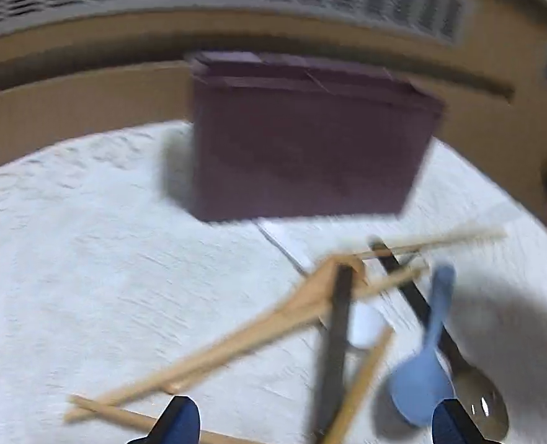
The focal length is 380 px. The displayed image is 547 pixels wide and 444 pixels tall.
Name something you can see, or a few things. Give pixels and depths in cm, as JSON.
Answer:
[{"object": "white textured cloth", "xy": [65, 283], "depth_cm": 20.6}]

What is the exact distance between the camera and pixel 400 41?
38.6cm

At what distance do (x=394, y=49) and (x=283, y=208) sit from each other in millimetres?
255

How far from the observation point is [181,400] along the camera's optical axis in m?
0.098

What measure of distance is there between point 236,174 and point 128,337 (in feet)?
0.411

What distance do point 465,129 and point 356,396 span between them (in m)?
0.470

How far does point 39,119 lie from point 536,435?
44.3 cm

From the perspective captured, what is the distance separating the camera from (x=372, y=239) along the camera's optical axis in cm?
27.5

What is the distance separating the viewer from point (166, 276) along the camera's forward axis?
22.0 centimetres

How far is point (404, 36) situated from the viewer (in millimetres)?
383

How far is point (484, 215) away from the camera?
13.29 inches

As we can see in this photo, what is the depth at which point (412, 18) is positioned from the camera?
1.217 ft

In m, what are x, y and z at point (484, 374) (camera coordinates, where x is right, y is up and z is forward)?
(0.120, -0.083, 0.181)

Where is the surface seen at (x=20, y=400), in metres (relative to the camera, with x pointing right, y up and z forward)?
(-0.126, -0.077, 0.140)

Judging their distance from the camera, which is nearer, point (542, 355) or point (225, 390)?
point (225, 390)

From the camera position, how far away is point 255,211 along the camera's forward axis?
0.273 metres

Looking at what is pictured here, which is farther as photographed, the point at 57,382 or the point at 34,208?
the point at 34,208

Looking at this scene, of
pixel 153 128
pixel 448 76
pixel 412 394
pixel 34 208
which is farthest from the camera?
pixel 448 76
